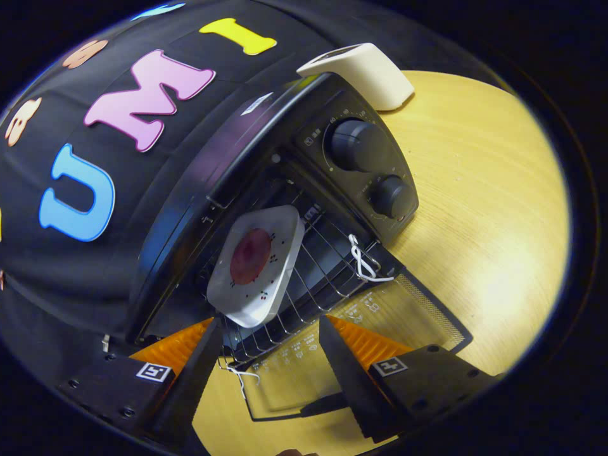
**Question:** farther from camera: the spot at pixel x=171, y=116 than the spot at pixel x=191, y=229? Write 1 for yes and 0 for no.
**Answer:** 1

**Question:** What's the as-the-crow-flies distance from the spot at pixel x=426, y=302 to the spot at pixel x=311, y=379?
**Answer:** 160 mm

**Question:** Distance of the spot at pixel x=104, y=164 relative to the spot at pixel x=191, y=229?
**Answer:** 628 mm

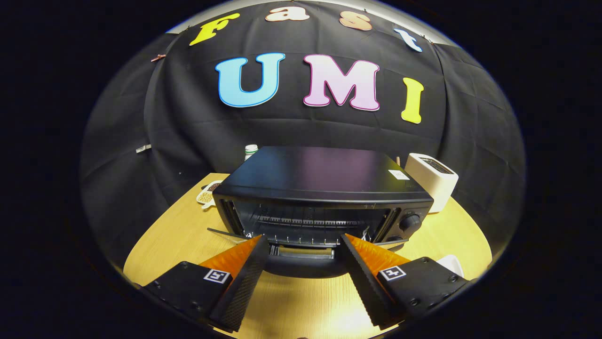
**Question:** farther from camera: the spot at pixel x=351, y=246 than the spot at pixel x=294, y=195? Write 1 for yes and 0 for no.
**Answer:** 0

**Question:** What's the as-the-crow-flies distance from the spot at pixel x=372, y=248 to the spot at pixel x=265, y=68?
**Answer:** 753 mm

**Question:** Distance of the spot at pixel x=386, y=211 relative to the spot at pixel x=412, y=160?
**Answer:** 389 mm

